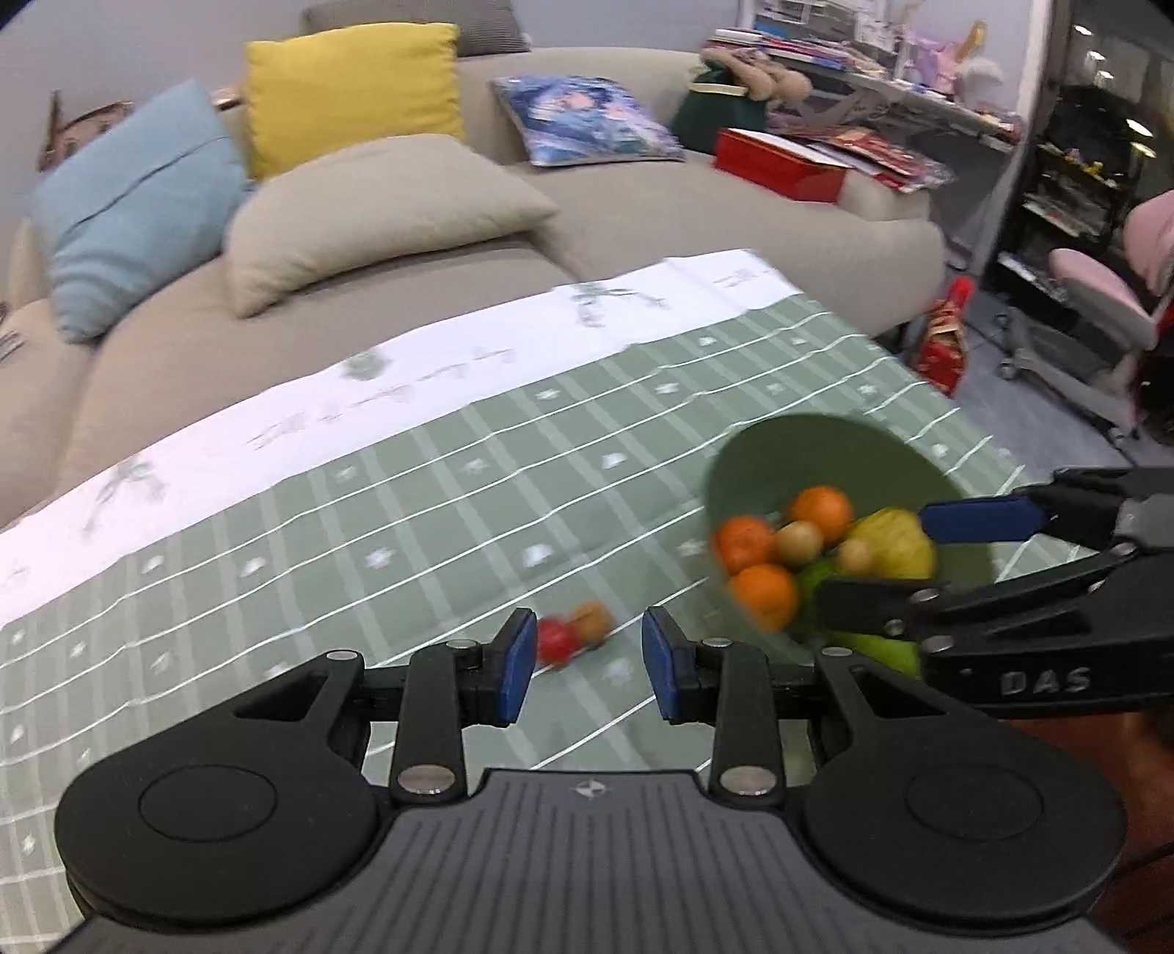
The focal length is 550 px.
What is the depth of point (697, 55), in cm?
117.4
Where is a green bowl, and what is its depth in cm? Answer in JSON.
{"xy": [776, 459], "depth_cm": 35.7}
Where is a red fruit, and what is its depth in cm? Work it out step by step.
Location: (556, 637)
Opposite edges: (559, 618), (559, 665)
Apparent size = 665 − 618 = 47 px
True size ≈ 2.8 cm
Distance from the camera = focal length × true size / apparent size = 550 × 2.8 / 47 = 32.8 cm
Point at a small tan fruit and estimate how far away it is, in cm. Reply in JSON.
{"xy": [800, 541], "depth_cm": 29.8}
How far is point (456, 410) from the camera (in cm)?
46.5
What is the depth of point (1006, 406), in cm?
118.0
